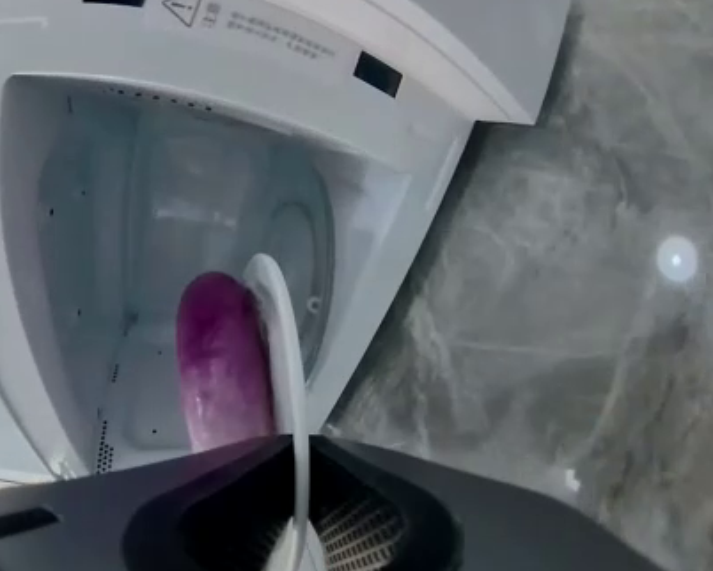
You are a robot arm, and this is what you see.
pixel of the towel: not in frame
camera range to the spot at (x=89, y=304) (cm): 19.8
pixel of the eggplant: (x=217, y=369)
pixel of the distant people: not in this picture
